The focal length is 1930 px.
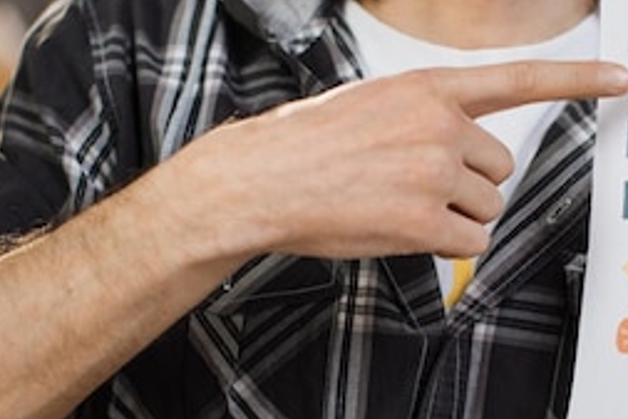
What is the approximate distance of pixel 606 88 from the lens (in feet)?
3.46

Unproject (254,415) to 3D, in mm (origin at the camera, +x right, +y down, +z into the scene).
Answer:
(-41, 142, 1323)

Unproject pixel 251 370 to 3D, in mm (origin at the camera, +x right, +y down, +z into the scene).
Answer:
(-43, 112, 1334)

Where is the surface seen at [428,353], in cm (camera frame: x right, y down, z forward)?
(8, 10, 132)

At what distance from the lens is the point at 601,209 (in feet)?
3.50

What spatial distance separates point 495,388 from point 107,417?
27cm

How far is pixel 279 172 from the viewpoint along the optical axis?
1101 millimetres

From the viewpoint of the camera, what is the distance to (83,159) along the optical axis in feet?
4.59

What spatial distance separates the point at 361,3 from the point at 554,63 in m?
0.48

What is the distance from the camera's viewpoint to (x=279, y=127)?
43.8 inches

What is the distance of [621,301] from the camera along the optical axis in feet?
3.41

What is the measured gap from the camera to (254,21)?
1.42 m

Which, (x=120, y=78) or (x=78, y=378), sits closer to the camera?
(x=78, y=378)

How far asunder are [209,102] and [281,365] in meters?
0.21

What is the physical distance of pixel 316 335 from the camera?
1.33 metres

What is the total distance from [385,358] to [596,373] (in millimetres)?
298

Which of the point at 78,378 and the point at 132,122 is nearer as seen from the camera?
the point at 78,378

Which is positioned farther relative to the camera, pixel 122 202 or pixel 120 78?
pixel 120 78

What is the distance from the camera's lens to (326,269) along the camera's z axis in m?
1.32

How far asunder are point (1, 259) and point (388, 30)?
1.43ft

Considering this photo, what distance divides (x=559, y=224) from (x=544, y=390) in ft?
0.38
